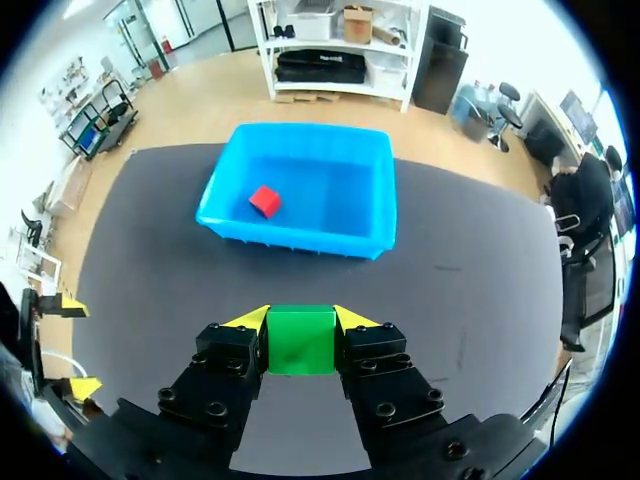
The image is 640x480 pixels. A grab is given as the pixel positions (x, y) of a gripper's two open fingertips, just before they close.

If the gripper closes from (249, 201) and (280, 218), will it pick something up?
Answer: Yes

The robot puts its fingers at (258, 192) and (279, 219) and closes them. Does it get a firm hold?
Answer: Yes

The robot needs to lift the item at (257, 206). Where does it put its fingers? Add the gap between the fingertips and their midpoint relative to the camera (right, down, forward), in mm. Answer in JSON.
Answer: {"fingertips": [[261, 221], [283, 197]], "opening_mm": 47, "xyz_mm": [-51, -34, 295]}

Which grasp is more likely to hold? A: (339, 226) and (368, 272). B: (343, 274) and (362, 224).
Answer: A

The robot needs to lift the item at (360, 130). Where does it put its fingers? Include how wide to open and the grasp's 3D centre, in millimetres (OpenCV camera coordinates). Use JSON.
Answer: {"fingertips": [[264, 250], [276, 225]], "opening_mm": 33, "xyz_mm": [-44, 6, 245]}

